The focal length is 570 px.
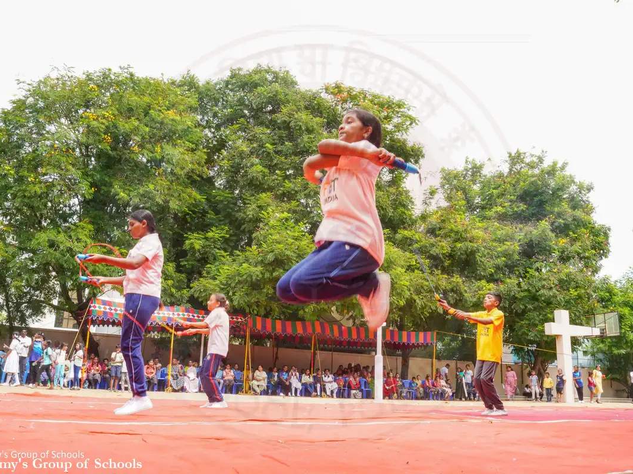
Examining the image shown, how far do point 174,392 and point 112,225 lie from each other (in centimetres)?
555

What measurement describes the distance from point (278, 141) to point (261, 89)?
1947 millimetres

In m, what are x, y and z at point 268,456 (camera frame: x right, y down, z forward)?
(-0.26, 1.18, 3.04)

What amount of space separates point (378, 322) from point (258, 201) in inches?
522

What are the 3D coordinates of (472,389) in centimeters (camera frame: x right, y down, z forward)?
(597, 584, 2172)

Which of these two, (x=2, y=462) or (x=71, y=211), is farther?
(x=71, y=211)

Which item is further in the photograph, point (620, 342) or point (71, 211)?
point (620, 342)

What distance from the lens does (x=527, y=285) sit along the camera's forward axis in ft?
72.1

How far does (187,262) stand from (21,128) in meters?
6.13

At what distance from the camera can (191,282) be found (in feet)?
59.2

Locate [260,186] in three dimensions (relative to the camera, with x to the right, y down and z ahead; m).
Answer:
(-1.70, -1.53, 17.26)

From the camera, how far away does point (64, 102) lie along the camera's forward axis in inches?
648

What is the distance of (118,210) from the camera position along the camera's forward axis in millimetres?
17422

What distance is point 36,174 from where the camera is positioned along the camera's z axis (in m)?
16.0

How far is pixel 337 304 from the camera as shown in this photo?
493 inches

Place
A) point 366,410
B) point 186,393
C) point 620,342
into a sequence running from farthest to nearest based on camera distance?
point 620,342, point 186,393, point 366,410

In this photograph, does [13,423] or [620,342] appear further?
[620,342]

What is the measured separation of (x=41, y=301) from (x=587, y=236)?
21647 millimetres

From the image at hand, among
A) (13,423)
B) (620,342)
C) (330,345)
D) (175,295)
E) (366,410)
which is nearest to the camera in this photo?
(13,423)

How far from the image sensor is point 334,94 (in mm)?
16283

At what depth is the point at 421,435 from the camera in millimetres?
4444

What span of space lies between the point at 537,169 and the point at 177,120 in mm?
18469

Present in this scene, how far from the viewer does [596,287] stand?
934 inches
